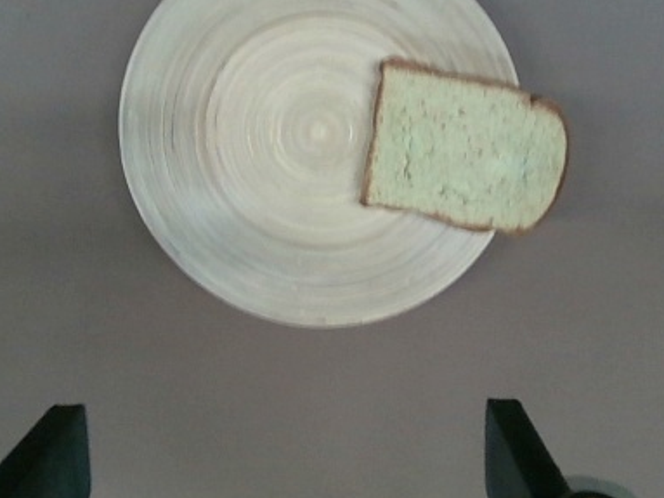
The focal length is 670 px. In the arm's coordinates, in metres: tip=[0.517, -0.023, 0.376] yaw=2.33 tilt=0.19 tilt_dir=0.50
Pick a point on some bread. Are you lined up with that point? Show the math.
Bread: pixel (468, 151)
Where the gripper would land: (342, 112)
Gap right in the picture ≈ 0.092 m
Gap up in the picture ≈ -0.021 m
Picture right, in the arm's axes = (cos(yaw), sin(yaw)) = (cos(2.33), sin(2.33)) = (-0.688, 0.725)
Picture up, in the arm's axes = (-sin(yaw), cos(yaw)) = (-0.725, -0.688)
Move = gap right × picture right + gap up × picture up = 0.092 × (-0.688, 0.725) + (-0.021) × (-0.725, -0.688) = (-0.048, 0.081) m
Target = tip + move = (0.517, -0.023) + (-0.048, 0.081) = (0.469, 0.058) m
Distance to move = √((-0.048)² + 0.081²) = 0.094 m
Lined up (within 0.02 m)? 0.094 ≥ 0.02, so no
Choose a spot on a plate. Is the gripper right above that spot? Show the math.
Plate: pixel (248, 92)
Where the gripper would land: (342, 112)
Gap right in the picture ≈ -0.073 m
Gap up in the picture ≈ 0.016 m
Picture right, in the arm's axes = (cos(yaw), sin(yaw)) = (cos(2.33), sin(2.33)) = (-0.688, 0.725)
Picture up, in the arm's axes = (-sin(yaw), cos(yaw)) = (-0.725, -0.688)
Move = gap right × picture right + gap up × picture up = -0.073 × (-0.688, 0.725) + 0.016 × (-0.725, -0.688) = (0.039, -0.064) m
Target = tip + move = (0.517, -0.023) + (0.039, -0.064) = (0.556, -0.087) m
Distance to move = √(0.039² + (-0.064)²) = 0.075 m
Lined up (within 0.02 m)? 0.075 ≥ 0.02, so no
